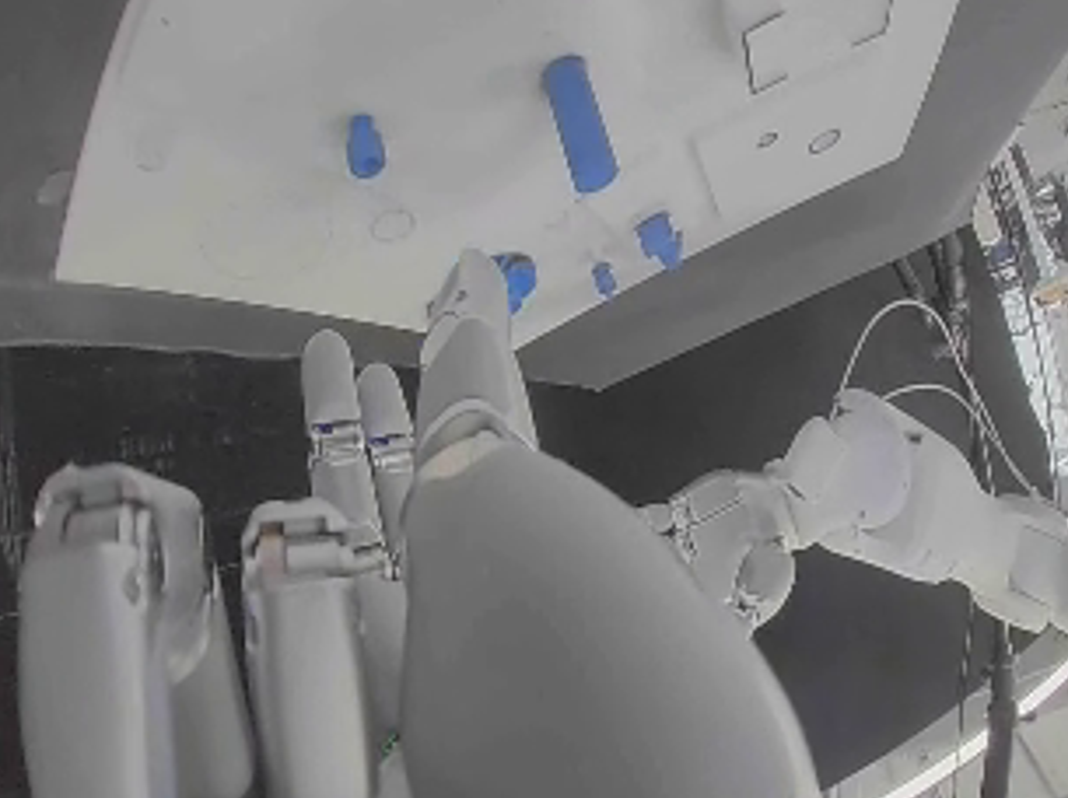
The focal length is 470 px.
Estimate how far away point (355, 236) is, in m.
0.219
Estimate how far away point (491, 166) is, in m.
0.199
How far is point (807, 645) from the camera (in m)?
0.875
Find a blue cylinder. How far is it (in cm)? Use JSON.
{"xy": [569, 85], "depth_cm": 14.5}
